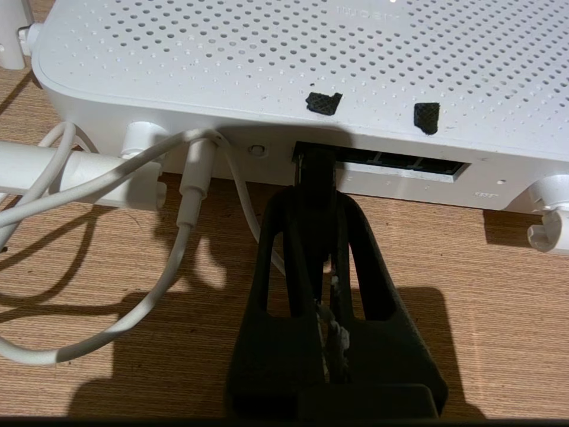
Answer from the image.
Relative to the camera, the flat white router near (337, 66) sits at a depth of 10.9 centimeters.
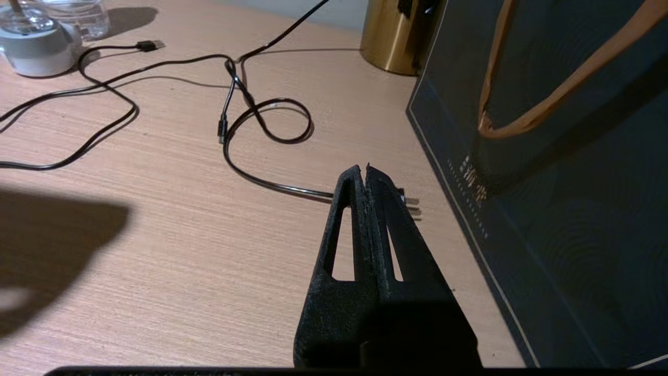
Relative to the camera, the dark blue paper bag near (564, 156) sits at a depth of 20.1 centimeters.
